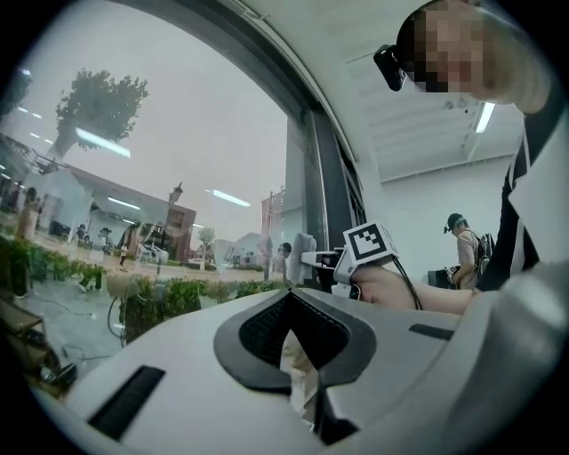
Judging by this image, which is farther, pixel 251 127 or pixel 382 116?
pixel 382 116

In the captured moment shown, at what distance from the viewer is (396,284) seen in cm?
17.3

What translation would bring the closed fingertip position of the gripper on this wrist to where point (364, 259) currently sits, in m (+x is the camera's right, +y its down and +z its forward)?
(0.115, 0.001, 0.080)

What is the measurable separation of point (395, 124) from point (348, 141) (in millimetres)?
755

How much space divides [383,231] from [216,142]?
63.4 cm

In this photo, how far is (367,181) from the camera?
1.427 meters

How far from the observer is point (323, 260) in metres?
0.258

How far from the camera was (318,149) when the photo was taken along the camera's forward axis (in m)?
0.786

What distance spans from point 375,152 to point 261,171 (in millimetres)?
1961

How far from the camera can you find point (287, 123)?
0.853 metres

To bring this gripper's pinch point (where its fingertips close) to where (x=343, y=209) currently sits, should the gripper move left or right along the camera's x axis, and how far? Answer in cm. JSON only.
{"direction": "right", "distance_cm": 26.5}

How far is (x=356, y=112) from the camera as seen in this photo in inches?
39.67

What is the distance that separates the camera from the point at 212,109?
0.448 metres

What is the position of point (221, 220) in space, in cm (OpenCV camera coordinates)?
(-23.0, -1.7, 45.2)

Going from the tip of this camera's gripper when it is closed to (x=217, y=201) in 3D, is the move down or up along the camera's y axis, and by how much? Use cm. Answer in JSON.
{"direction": "up", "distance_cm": 14.2}

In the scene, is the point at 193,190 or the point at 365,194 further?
the point at 365,194

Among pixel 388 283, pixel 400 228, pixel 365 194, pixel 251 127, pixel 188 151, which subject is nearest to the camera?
pixel 388 283

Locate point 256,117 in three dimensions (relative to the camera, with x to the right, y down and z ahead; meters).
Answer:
(-0.171, -0.624, 0.643)

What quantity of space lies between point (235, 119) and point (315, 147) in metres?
0.519

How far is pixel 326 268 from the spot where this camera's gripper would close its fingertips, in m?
0.163

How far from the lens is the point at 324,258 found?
25.8 centimetres

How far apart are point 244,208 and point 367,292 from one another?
49.1cm

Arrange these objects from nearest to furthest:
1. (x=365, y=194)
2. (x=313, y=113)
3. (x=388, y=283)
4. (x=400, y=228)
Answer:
(x=388, y=283)
(x=313, y=113)
(x=365, y=194)
(x=400, y=228)

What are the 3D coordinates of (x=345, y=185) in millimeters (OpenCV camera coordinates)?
(303, -207, 639)

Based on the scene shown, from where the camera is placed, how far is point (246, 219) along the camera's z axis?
20.74 inches

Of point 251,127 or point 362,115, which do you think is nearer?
point 251,127
